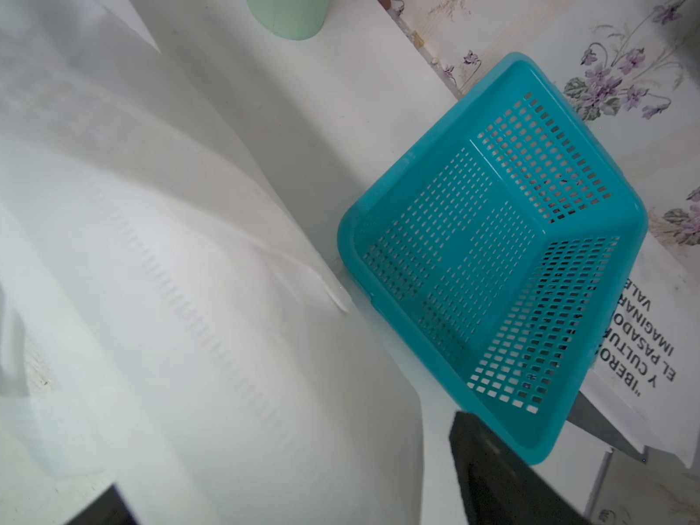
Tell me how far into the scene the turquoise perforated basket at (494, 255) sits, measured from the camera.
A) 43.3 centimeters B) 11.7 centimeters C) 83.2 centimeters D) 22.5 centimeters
A) 43.3 centimeters
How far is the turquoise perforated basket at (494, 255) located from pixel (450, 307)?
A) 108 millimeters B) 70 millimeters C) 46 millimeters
A) 108 millimeters
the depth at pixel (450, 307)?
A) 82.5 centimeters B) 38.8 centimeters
B) 38.8 centimeters
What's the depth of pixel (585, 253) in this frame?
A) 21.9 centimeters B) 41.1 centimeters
B) 41.1 centimeters
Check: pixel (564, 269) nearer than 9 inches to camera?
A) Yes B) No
B) No
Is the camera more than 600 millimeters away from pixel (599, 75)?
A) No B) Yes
A) No
